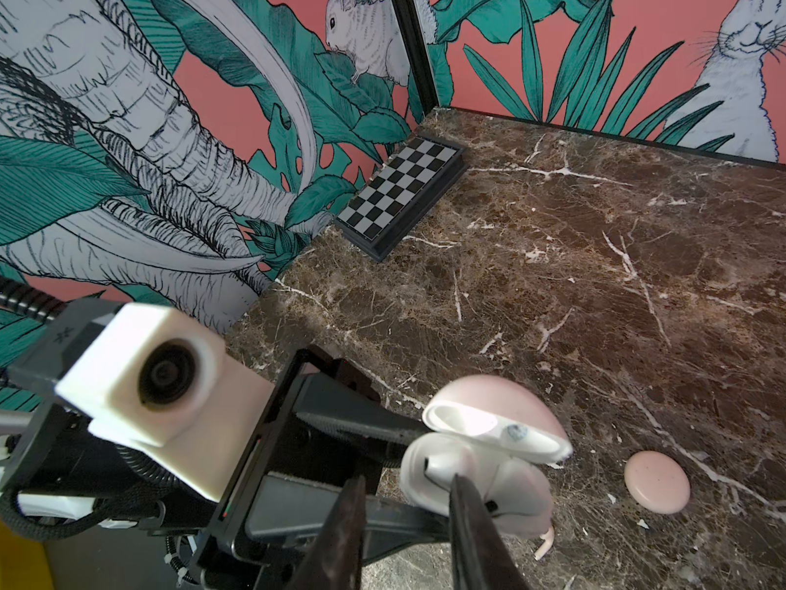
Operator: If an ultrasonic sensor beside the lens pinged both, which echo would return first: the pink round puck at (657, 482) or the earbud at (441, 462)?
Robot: the earbud
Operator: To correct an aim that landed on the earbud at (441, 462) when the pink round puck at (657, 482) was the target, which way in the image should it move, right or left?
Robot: right
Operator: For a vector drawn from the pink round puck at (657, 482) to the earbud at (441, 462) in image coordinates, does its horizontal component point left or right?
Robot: left
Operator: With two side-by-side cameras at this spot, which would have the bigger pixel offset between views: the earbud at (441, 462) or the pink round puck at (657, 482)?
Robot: the earbud
